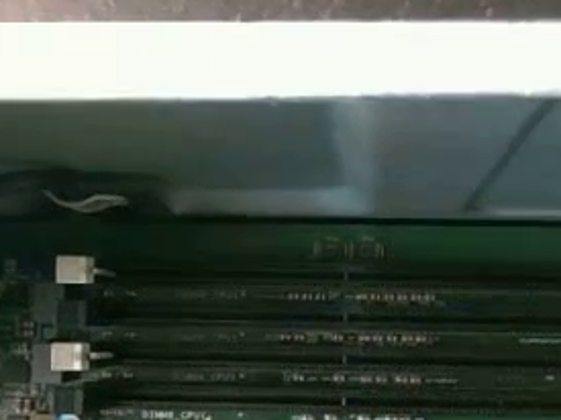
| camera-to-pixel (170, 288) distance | 20.2 cm |
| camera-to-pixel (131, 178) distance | 17.8 cm |
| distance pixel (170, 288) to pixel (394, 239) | 5.7 cm |
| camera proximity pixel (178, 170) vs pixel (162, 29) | pixel (162, 29) |
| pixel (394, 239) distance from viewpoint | 20.0 cm |
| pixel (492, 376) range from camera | 19.0 cm |
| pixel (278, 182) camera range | 17.5 cm |
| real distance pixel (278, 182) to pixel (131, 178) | 3.1 cm |
